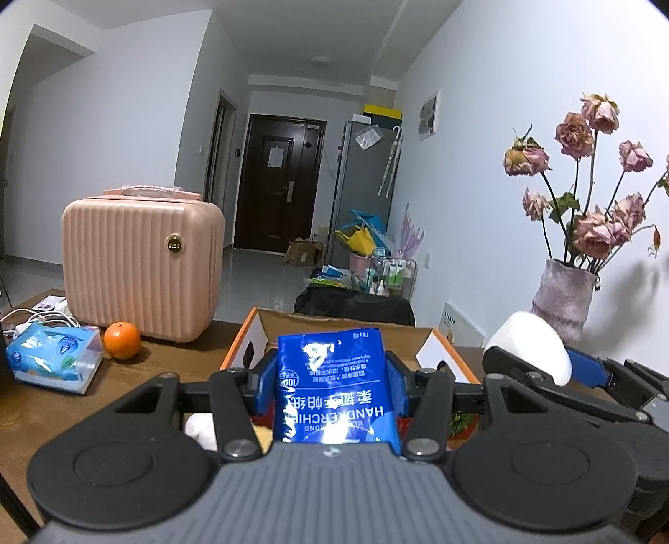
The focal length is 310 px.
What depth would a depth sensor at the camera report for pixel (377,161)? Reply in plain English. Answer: Relative to the camera, pixel (377,161) sits at a depth of 2.93 m.
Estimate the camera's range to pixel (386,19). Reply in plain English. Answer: In this image, the depth of pixel (386,19) is roughly 2.07 m.
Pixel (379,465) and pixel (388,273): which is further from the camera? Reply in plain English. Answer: Of pixel (379,465) and pixel (388,273), the one sitting further away is pixel (388,273).
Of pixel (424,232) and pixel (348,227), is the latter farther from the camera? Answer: Yes
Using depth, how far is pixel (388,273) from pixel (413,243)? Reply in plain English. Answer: Measured in 3D, the distance from pixel (388,273) to pixel (413,243) is 0.40 m.
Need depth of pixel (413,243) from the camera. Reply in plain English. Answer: Pixel (413,243) lies at roughly 2.27 m from the camera.
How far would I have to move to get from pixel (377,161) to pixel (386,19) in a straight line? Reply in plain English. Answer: Going straight from pixel (377,161) to pixel (386,19) covers 1.46 m.
